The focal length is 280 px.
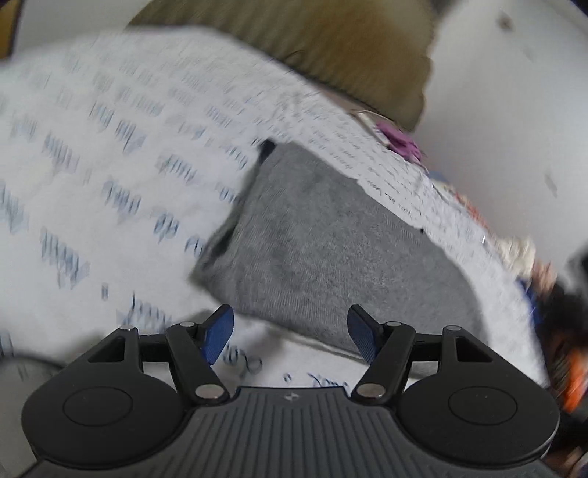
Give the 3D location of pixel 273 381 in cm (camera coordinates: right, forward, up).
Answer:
(-1.1, 16.1, -8.7)

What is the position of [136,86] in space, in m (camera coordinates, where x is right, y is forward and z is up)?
(-0.192, 0.261, 0.197)

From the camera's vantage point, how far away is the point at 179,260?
0.568ft

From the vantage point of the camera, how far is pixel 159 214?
0.184 metres

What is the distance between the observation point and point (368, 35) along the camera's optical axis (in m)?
1.002

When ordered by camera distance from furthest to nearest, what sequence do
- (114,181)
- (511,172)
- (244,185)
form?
(511,172), (244,185), (114,181)

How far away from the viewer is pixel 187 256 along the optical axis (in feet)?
0.586

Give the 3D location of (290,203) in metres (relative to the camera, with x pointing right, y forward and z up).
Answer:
(0.000, 0.255, 0.039)

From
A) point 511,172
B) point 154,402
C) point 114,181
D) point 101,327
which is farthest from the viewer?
point 511,172

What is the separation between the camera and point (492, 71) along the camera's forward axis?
146.0 centimetres

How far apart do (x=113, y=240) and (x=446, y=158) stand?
7.732 ft

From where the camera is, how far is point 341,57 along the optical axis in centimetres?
107.3

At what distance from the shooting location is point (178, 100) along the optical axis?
292mm

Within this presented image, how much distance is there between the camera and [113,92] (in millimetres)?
231

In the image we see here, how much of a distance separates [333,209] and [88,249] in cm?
23.0

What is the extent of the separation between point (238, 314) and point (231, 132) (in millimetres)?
231

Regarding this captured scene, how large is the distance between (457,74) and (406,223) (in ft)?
7.280

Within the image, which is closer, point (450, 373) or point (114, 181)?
point (450, 373)

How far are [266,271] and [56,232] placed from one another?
0.152m

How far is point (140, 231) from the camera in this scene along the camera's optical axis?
167 mm

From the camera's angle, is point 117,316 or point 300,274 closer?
point 117,316

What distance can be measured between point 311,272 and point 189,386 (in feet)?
0.522

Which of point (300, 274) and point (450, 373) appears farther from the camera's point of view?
point (300, 274)
